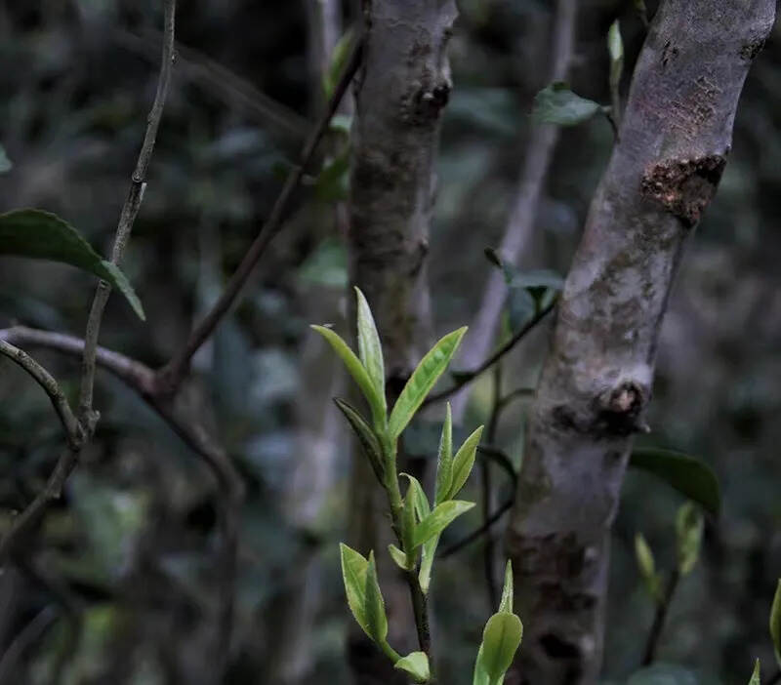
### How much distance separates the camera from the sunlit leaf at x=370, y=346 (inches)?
19.4

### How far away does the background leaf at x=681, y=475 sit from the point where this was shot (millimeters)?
631

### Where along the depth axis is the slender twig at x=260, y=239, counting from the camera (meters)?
0.634

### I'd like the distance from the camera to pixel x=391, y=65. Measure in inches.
22.6

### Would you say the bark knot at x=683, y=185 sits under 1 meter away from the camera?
Yes

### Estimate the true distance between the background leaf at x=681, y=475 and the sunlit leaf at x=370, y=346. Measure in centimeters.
19.5

